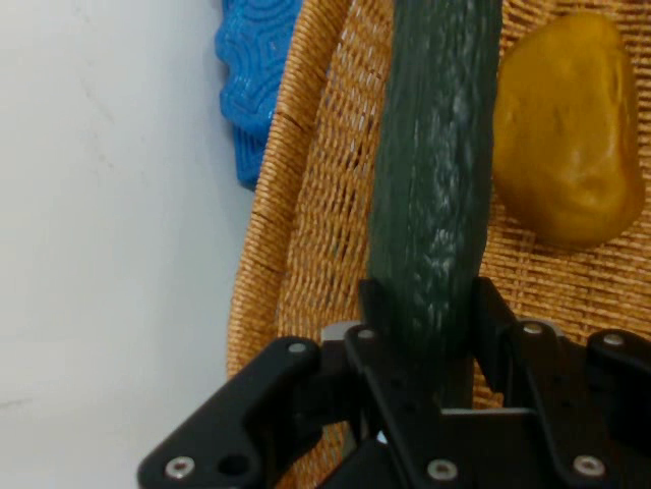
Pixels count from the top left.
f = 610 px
- Point to a yellow-brown potato, then give the depth in mm. If something is missing from the image, reply "unknown".
- (x=570, y=133), 231 mm
- Please tell me the depth of the spot at (x=331, y=311) as seen from the camera. I need it in mm. Reply in plain English.
- It's 293 mm away.
- Give the pixel coordinates of a cucumber. If something is missing from the image, reply "unknown".
- (x=437, y=183)
- Checking: how far is the spot at (x=399, y=256) from the spot at (x=313, y=160)? I need it in mm. Reply in plain English.
- Looks like 117 mm.
